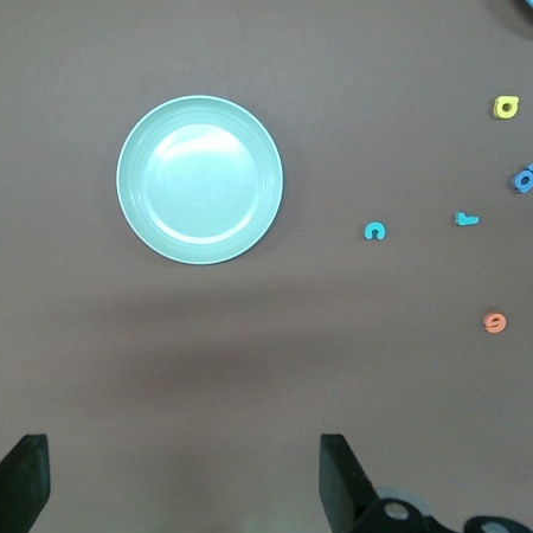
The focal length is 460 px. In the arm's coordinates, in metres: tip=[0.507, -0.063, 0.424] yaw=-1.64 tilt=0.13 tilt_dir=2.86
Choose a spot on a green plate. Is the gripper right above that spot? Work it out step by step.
Green plate: pixel (198, 179)
Spot straight below the gripper: (215, 247)
Gap right in the picture ≈ -0.019 m
Gap up in the picture ≈ 0.083 m
Picture right, in the arm's axes = (cos(yaw), sin(yaw)) = (cos(-1.64), sin(-1.64)) = (-0.069, -0.998)
Picture up, in the arm's axes = (-sin(yaw), cos(yaw)) = (0.998, -0.069)
Move = gap right * picture right + gap up * picture up = -0.019 * (-0.069, -0.998) + 0.083 * (0.998, -0.069) = (0.084, 0.013) m
Target = tip + move = (0.507, -0.063) + (0.084, 0.013) = (0.591, -0.050) m
Distance to move = sqrt(0.084^2 + 0.013^2) = 0.085 m
Lined up (within 0.02 m)? 0.085 >= 0.02, so no
